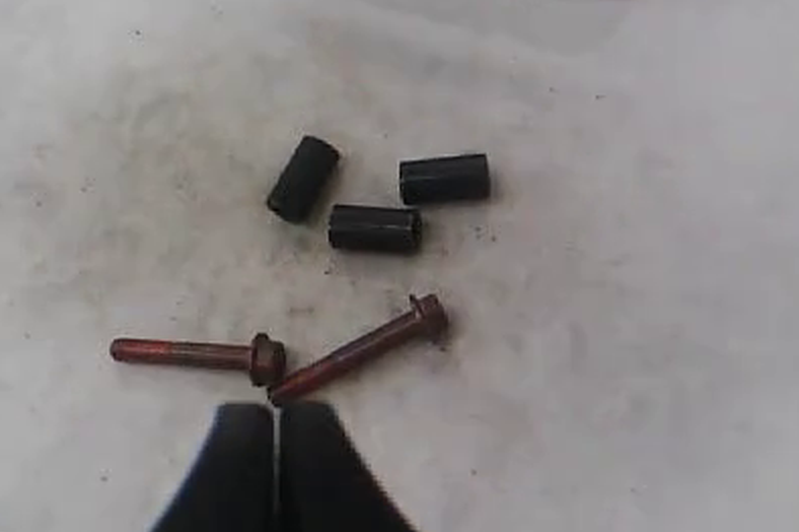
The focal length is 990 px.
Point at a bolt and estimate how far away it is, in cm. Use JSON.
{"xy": [424, 321], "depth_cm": 36.0}
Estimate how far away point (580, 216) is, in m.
0.38
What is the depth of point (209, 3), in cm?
47.3
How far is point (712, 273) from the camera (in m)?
0.35
